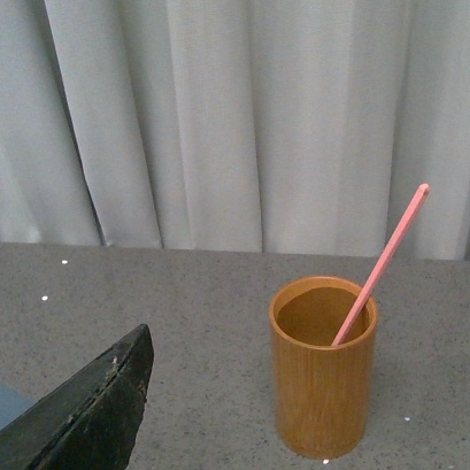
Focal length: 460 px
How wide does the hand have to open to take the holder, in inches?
Probably around 2.9 inches.
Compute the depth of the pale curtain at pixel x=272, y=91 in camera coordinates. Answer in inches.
Estimated at 21.4 inches.
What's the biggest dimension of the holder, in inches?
That's around 5.8 inches.
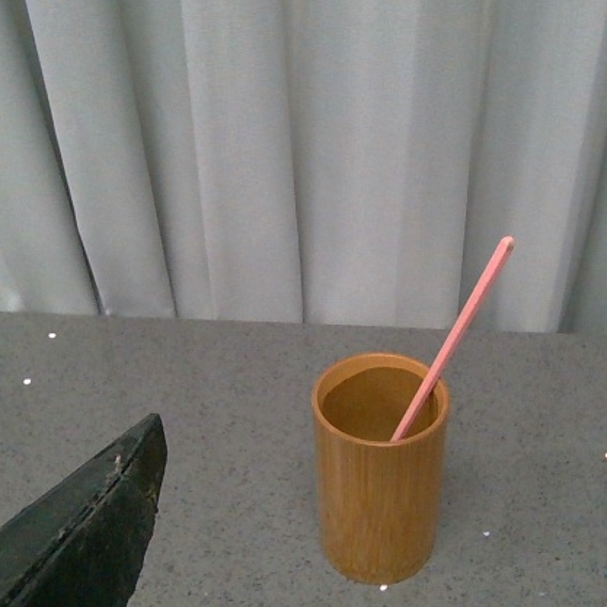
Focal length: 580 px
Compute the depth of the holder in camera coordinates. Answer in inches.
Estimated at 12.7 inches.
